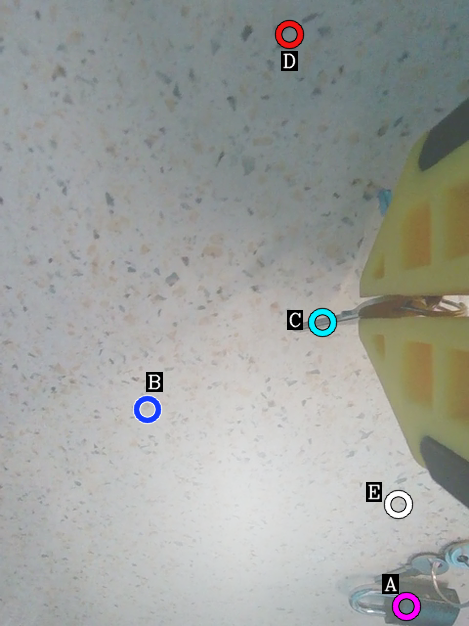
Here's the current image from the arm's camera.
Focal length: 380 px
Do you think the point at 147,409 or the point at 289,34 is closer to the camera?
Of the two, the point at 147,409 and the point at 289,34, the one nearest the camera is the point at 289,34.
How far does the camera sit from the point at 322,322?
The distance between the lens and the point at 322,322 is 11.7 cm.
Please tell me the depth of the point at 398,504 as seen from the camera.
From the lens, the point at 398,504 is about 16.4 cm away.
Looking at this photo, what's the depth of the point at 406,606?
The point at 406,606 lies at roughly 18.8 cm from the camera.
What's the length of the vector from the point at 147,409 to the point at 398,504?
The distance from the point at 147,409 to the point at 398,504 is 11.5 cm.
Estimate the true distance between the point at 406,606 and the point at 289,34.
The distance from the point at 406,606 to the point at 289,34 is 24.3 cm.
